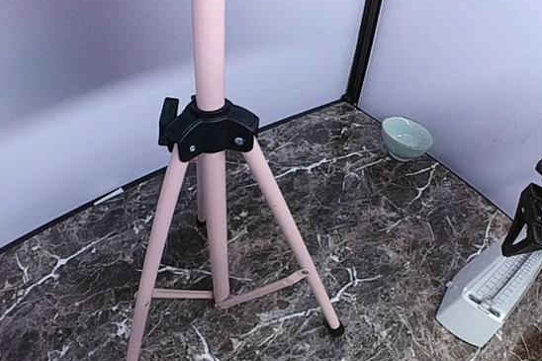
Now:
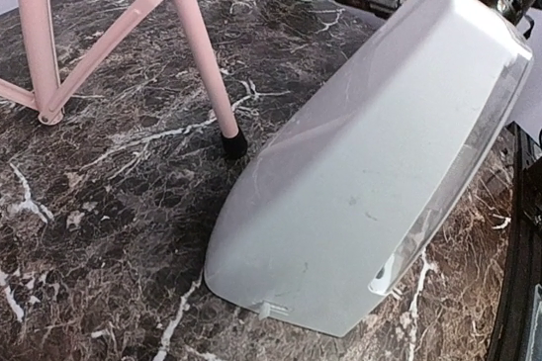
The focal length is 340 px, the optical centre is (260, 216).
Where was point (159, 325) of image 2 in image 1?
out of view
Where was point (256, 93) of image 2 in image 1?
[356, 279]
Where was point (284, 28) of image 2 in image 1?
[384, 202]
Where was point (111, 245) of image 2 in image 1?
out of view
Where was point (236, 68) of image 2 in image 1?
[344, 255]
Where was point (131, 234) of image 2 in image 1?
out of view
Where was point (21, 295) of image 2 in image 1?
out of view
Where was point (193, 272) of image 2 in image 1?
out of view
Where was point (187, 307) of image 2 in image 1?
out of view
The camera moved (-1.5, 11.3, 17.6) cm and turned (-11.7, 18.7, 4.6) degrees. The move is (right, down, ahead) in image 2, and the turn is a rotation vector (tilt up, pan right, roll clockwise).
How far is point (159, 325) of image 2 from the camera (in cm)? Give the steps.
In image 1: out of view, so can't triangulate
Depth ≈ 19.4 cm
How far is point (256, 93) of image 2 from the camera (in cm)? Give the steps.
In image 1: (356, 279)
Lens distortion: too large to triangulate
Depth ≈ 33.6 cm
